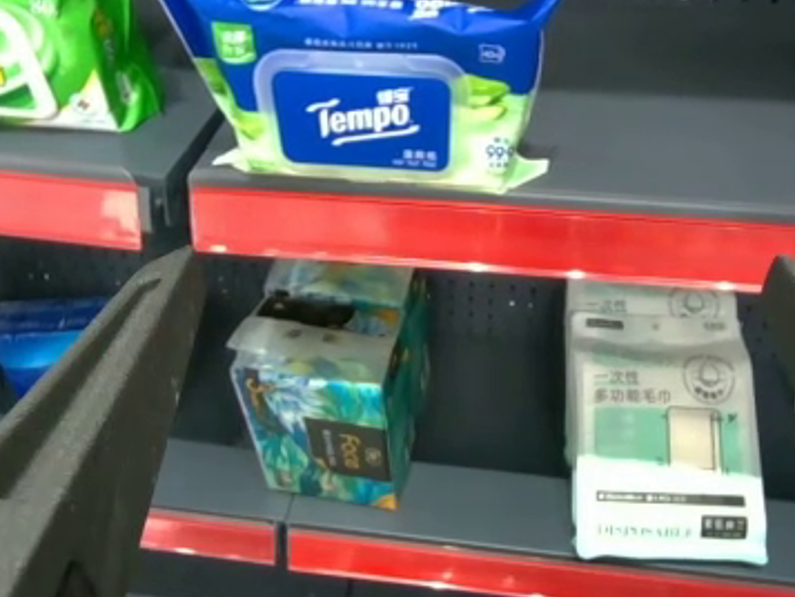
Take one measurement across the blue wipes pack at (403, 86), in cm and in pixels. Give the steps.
True size ≈ 17.9 cm
Endpoints: (205, 80), (532, 91)
Apparent size = √((532 - 205)² + (91 - 80)²) = 327 px
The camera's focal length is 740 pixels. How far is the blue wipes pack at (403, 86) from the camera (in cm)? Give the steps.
Depth = focal length × true size / apparent size = 740 × 17.9 / 327 = 40.5 cm
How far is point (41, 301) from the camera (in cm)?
71.4
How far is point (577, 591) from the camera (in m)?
0.676
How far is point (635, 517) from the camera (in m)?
0.665
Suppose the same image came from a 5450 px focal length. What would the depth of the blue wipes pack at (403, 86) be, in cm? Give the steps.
Depth = focal length × true size / apparent size = 5450 × 17.9 / 327 = 298.3 cm
